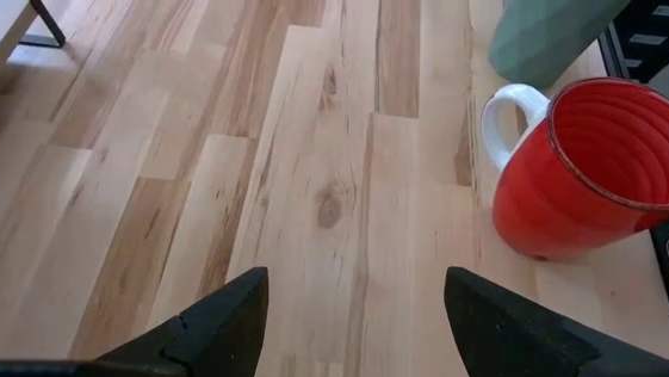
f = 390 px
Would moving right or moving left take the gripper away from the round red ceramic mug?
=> Left.
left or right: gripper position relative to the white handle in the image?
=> Left.
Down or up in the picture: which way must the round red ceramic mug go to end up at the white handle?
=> Up.
